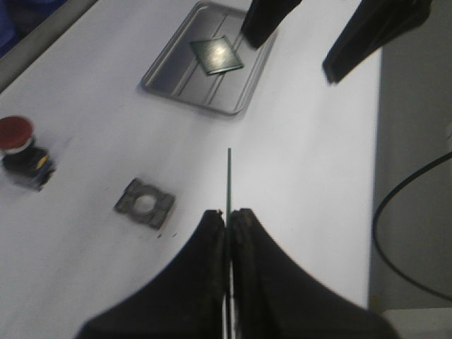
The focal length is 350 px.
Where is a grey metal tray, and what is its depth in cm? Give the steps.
Location: (176, 77)
Endpoints: (169, 40), (259, 77)
Size in the image = sqrt((259 - 169)^2 + (77 - 40)^2) = 97 px
Actual size: about 15.2 cm
Distance from the camera = focal length * actual size / size in the image = 350 * 15.2 / 97 = 54.8 cm
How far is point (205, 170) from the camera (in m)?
0.410
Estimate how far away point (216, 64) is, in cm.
52.4
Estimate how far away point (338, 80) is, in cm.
22.1
